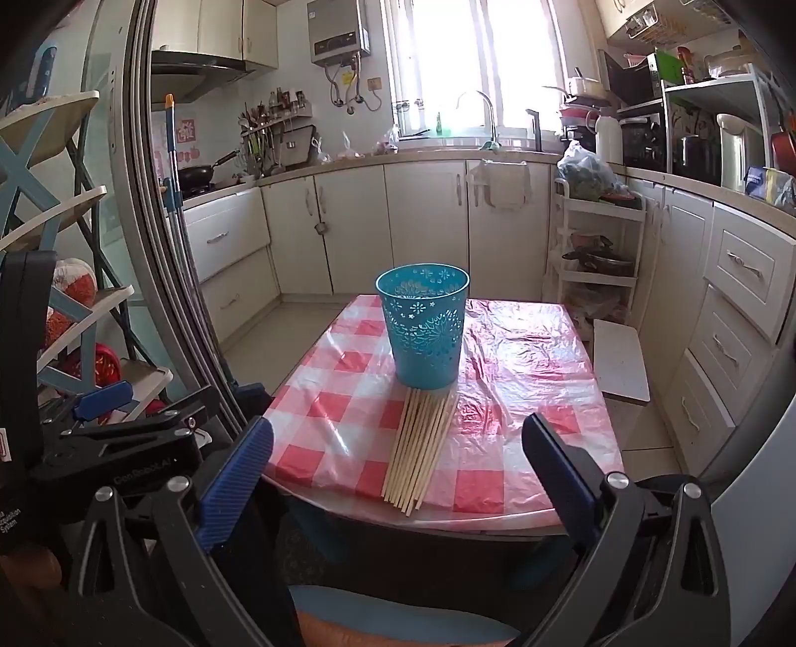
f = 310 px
Tell me the width of the chopsticks in the real world. In centimeters, please. Roughly is fine. Return JSON.
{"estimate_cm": 6}

ok so the holder and the white board, which one is further away from the camera in this shot
Return JSON.
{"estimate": "white board"}

Quick one: the white trolley or the chopsticks, which is farther out from the camera? Return JSON.
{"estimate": "white trolley"}

